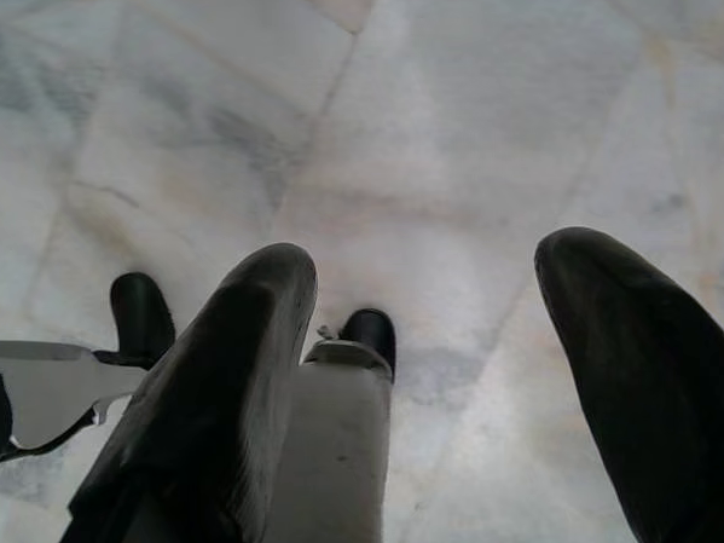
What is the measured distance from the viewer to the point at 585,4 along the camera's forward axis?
1.778 feet

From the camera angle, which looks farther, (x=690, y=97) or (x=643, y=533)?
(x=690, y=97)

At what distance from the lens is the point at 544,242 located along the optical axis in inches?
3.96

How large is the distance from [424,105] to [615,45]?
224mm

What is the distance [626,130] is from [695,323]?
0.580m

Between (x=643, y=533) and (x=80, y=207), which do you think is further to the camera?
(x=80, y=207)

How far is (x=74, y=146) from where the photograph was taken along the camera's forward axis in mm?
615

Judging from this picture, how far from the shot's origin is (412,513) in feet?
2.017

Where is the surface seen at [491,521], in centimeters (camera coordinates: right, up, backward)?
(16.0, -30.8, -60.6)

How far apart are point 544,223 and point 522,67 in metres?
0.180

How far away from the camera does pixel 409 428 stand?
60.7cm

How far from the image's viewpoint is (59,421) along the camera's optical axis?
40.9 cm

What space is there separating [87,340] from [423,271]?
0.437 meters

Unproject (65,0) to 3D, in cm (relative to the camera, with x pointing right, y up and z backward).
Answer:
(-35.9, 32.9, -59.7)

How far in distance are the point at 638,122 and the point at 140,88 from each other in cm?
59.1

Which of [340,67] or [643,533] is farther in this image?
[340,67]

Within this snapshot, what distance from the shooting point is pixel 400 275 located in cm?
59.0

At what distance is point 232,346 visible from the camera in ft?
0.209

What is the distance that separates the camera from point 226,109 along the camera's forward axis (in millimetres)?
591

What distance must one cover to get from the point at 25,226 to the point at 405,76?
0.511m

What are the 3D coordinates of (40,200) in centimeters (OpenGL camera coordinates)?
(-40.6, 9.0, -62.5)
